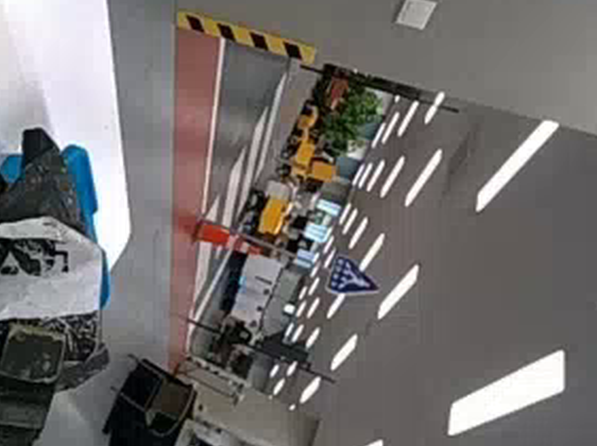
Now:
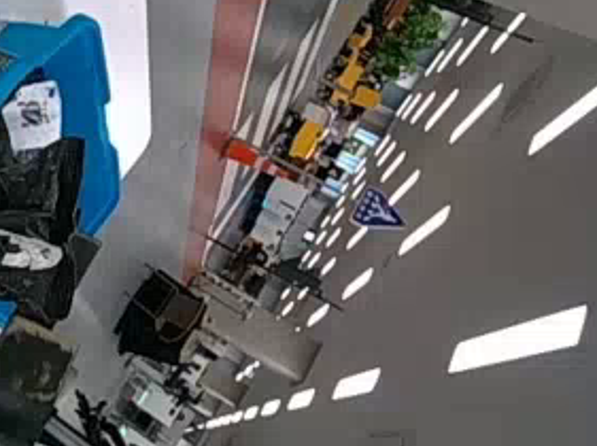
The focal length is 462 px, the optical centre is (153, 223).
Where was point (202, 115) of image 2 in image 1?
[172, 202]
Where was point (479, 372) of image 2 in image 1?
[478, 431]
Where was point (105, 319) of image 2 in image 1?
[93, 420]
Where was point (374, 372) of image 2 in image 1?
[378, 445]
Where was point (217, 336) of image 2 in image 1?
[211, 425]
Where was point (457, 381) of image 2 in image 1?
[460, 443]
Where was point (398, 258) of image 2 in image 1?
[378, 322]
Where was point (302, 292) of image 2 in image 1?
[291, 367]
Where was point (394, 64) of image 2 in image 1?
[342, 139]
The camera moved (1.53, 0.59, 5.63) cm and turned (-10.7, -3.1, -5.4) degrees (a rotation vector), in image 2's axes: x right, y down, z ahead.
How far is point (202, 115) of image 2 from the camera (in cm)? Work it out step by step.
Same point in image 1: (172, 202)
Lens distortion: small
With the camera's turn undone = (172, 202) rotated by (10.7, 3.1, 5.4) degrees = (204, 117)
Parallax in x = 204 - 202 = 2 px, too small to triangulate
Depth by eye ~ 379.0 cm
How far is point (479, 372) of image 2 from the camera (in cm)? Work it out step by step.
Same point in image 1: (478, 431)
Lens distortion: small
With the camera's turn undone = (478, 431) rotated by (10.7, 3.1, 5.4) degrees = (476, 369)
Parallax in x = 476 - 479 = -3 px, too small to triangulate
Depth by eye ~ 322.4 cm
